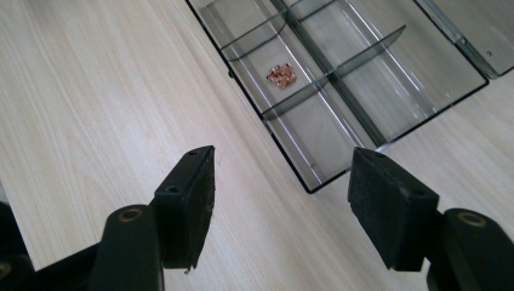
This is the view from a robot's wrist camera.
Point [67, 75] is 0 mm above the work surface.
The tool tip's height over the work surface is 88 mm.
